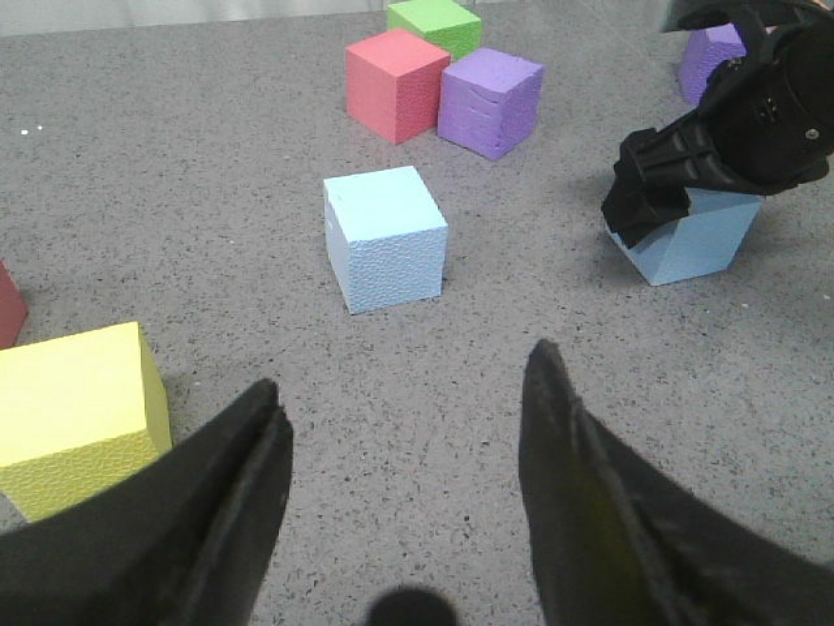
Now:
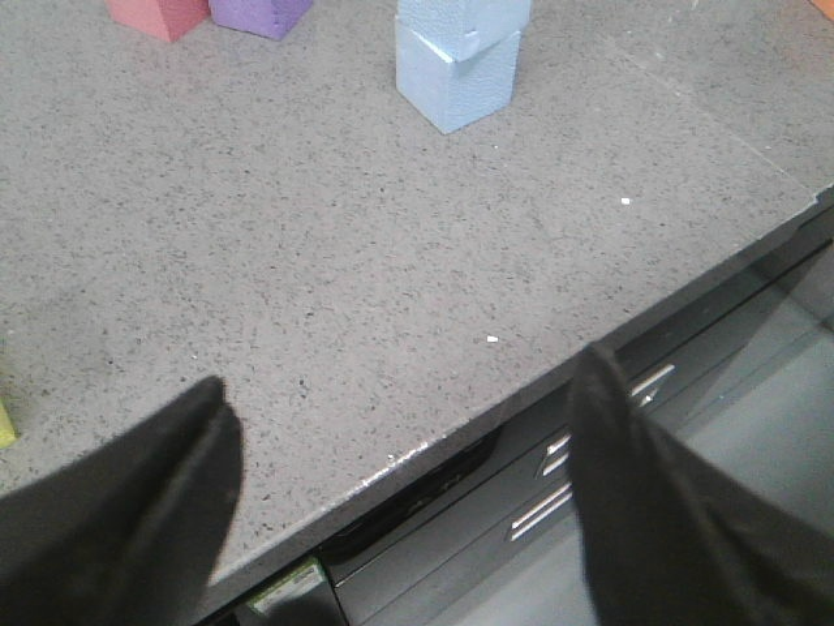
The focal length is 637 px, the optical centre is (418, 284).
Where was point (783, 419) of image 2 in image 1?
out of view
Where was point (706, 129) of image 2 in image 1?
out of view
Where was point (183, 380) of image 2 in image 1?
[346, 479]
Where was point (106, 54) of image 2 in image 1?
[335, 143]
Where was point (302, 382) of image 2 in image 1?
[467, 519]
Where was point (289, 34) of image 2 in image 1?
[505, 157]
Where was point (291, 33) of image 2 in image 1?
[507, 156]
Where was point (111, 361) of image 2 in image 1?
hidden
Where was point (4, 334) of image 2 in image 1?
[191, 384]
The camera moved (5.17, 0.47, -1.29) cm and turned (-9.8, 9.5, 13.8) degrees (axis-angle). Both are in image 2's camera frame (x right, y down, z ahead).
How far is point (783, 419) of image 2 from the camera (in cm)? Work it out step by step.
Match in image 1: out of view, so can't triangulate
Depth ~ 120.4 cm
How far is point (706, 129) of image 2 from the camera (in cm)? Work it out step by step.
Match in image 1: out of view, so can't triangulate
Depth ~ 45.2 cm
